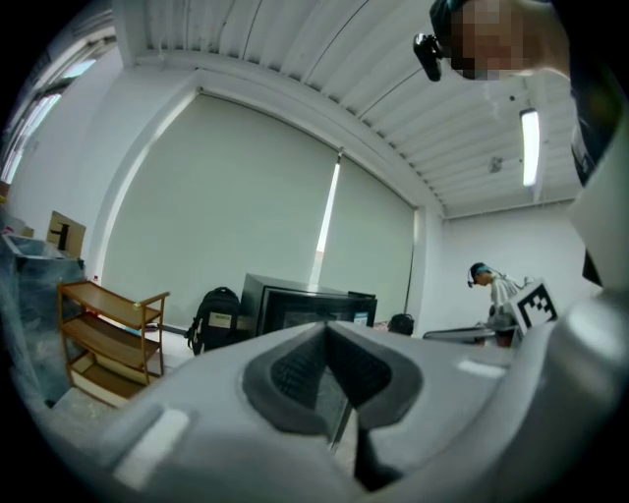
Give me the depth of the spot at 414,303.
73.8 inches
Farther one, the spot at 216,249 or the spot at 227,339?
The spot at 216,249
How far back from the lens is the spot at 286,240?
45.6 inches
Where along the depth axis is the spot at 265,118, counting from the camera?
42.3 inches
